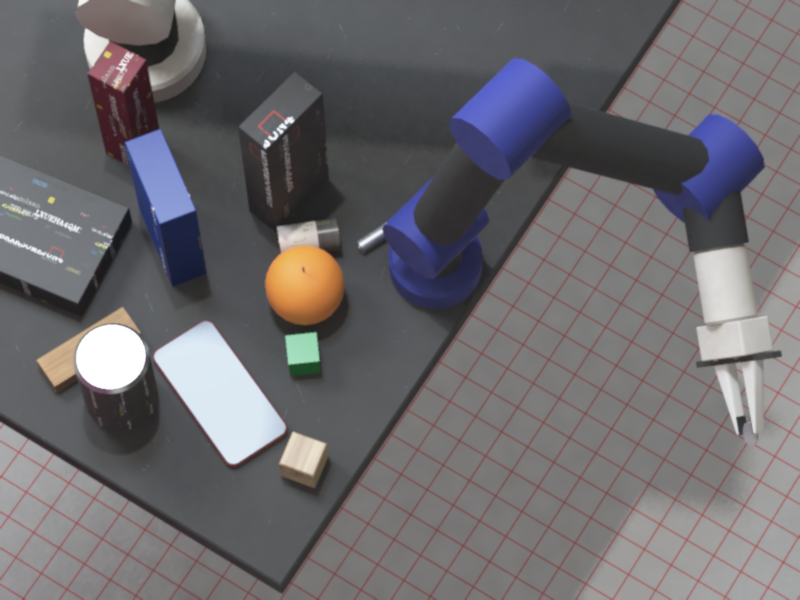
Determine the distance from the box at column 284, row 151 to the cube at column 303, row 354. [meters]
roughly 0.21 metres
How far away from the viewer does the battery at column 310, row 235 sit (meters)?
Roughly 2.93 metres from the viewpoint.
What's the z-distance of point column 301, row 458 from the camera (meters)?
2.83 metres from the camera.
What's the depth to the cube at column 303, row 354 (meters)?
Looks like 2.88 metres.
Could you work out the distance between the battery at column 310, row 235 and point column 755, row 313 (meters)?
Best guess: 0.52 metres.
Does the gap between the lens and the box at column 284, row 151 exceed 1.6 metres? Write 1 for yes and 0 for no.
1
